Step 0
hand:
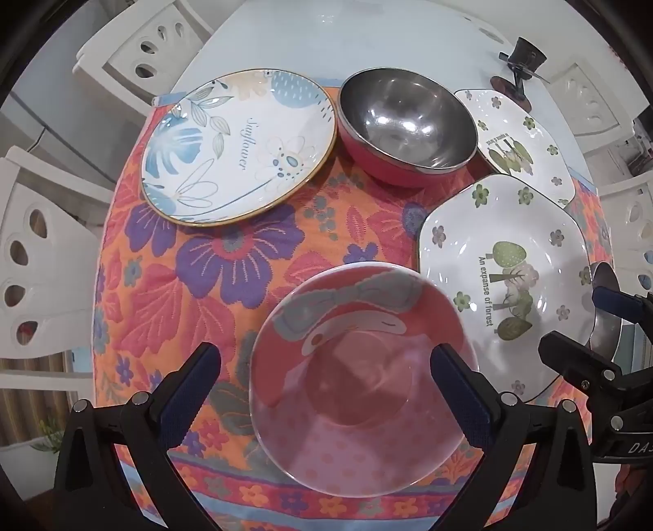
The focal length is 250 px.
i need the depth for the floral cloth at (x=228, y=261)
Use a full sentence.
Looking through the camera, the floral cloth at (x=228, y=261) is about 19.0 centimeters away.
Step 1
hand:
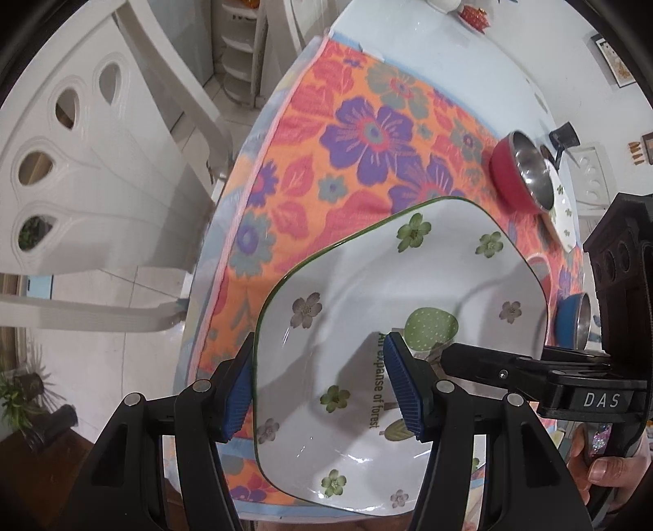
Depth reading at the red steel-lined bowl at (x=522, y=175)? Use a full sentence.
Seen from the camera, the red steel-lined bowl at (x=522, y=175) lies at a depth of 20.9 centimeters.
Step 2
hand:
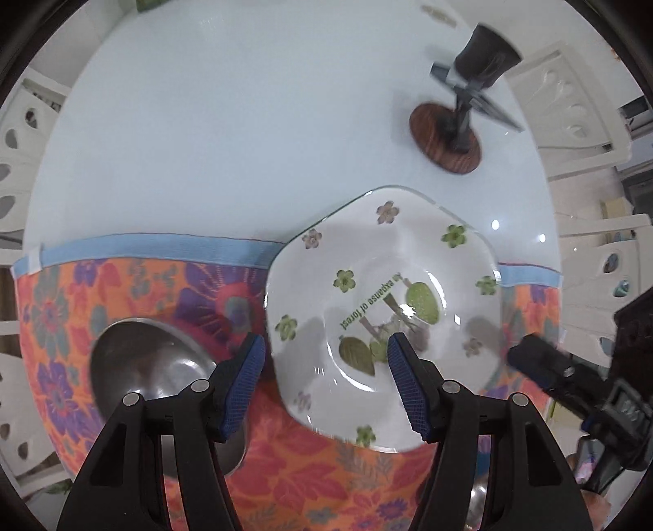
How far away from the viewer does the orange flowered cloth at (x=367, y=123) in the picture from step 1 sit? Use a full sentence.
The distance between the camera and the orange flowered cloth at (x=367, y=123) in the picture from step 1 comes out to 22.0 centimeters.
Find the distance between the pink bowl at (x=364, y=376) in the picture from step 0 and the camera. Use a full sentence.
The depth of the pink bowl at (x=364, y=376) in the picture from step 0 is 17.4 centimeters.
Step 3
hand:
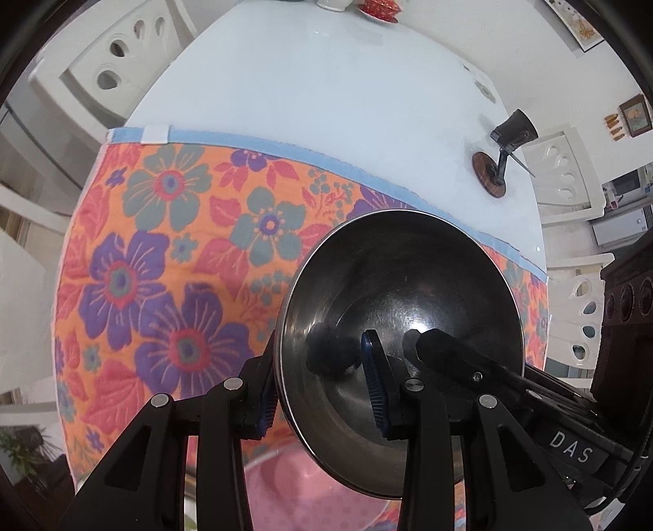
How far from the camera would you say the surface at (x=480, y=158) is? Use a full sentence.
The distance between the camera and the surface at (x=480, y=158) comes out to 35.0 centimeters.
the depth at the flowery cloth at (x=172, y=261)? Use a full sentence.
From the lens, the flowery cloth at (x=172, y=261) is about 19.2 centimeters away.
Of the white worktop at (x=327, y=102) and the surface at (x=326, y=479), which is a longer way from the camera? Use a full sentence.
When the white worktop at (x=327, y=102) and the surface at (x=326, y=479) are compared by camera distance, the farther is the white worktop at (x=327, y=102).
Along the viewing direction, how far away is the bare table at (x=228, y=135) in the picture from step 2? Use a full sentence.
The bare table at (x=228, y=135) in the picture from step 2 lies at roughly 19.4 centimeters from the camera.
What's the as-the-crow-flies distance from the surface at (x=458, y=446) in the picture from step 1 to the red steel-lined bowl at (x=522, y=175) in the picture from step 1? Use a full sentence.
Taking depth into account, the surface at (x=458, y=446) in the picture from step 1 and the red steel-lined bowl at (x=522, y=175) in the picture from step 1 are 30.1 centimeters apart.
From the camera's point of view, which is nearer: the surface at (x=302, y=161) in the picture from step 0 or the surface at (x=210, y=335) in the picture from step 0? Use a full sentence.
Of the surface at (x=302, y=161) in the picture from step 0 and the surface at (x=210, y=335) in the picture from step 0, the lower depth value goes to the surface at (x=210, y=335) in the picture from step 0.
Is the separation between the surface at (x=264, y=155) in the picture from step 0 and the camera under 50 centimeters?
yes
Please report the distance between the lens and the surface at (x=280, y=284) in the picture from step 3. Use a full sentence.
The surface at (x=280, y=284) in the picture from step 3 is at a depth of 21.7 centimeters.
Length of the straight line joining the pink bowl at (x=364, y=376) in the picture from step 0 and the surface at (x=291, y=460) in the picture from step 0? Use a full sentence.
The direct distance between the pink bowl at (x=364, y=376) in the picture from step 0 and the surface at (x=291, y=460) in the picture from step 0 works out to 8.1 centimeters.
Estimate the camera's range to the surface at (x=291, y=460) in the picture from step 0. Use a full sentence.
Looking through the camera, the surface at (x=291, y=460) in the picture from step 0 is about 12.3 centimeters away.
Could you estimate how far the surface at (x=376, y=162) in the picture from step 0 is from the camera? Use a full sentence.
The z-distance from the camera to the surface at (x=376, y=162) in the picture from step 0 is 17.5 centimeters.
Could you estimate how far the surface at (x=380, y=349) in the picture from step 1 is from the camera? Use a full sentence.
From the lens, the surface at (x=380, y=349) in the picture from step 1 is about 12.9 centimeters away.
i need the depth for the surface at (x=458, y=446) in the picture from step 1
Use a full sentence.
The surface at (x=458, y=446) in the picture from step 1 sits 4.8 centimeters from the camera.
